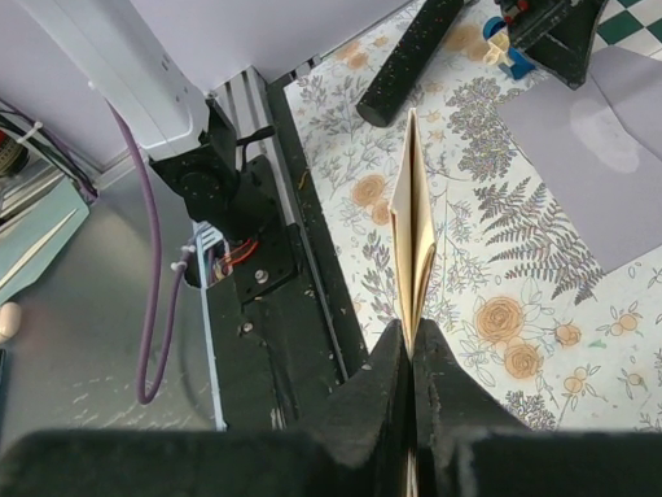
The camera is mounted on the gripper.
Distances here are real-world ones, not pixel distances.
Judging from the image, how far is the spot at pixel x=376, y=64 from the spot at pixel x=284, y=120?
About 145 millimeters
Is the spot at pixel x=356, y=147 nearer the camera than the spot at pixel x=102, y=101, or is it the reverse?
The spot at pixel x=356, y=147
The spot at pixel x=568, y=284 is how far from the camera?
About 418 millimeters
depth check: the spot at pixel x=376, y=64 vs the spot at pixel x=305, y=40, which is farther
The spot at pixel x=305, y=40
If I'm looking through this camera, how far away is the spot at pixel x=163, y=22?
About 787 millimeters
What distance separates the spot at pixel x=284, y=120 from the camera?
About 760 millimeters
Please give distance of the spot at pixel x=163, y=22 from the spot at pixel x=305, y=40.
About 191 millimeters
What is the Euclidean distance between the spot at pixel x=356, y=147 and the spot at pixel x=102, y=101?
About 415 millimeters
